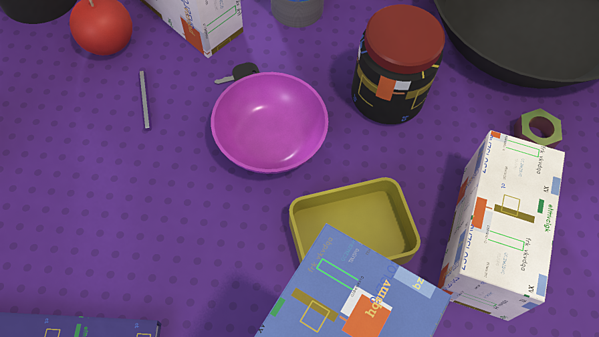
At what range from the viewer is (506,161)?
17.43 inches

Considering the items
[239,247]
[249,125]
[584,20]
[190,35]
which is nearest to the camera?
[239,247]

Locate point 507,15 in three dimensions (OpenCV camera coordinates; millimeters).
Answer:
(237, -174, 607)

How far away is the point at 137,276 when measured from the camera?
1.528ft

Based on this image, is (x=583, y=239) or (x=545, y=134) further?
(x=545, y=134)

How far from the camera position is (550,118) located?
526 millimetres

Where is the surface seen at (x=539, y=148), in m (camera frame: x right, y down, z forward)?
(0.203, -0.017, 0.449)

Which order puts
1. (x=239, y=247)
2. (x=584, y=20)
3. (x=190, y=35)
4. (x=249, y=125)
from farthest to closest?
(x=584, y=20) → (x=190, y=35) → (x=249, y=125) → (x=239, y=247)

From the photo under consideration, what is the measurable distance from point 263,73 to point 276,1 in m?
0.100

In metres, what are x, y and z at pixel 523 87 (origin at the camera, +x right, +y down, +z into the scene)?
(0.239, -0.087, 0.567)

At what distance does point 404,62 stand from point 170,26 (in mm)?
278

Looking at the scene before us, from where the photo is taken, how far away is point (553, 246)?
19.20 inches

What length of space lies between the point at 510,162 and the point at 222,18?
12.30 inches

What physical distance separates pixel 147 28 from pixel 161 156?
0.165 metres

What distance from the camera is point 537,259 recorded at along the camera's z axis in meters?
0.405

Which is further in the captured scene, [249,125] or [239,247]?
[249,125]

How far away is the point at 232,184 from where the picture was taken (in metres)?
0.508

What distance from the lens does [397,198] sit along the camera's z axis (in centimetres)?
48.8

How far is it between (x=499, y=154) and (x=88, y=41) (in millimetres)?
406

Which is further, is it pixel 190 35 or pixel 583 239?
pixel 190 35

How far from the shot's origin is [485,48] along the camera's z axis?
1.919 feet

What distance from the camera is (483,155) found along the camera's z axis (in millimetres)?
453

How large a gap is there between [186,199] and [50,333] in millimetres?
158
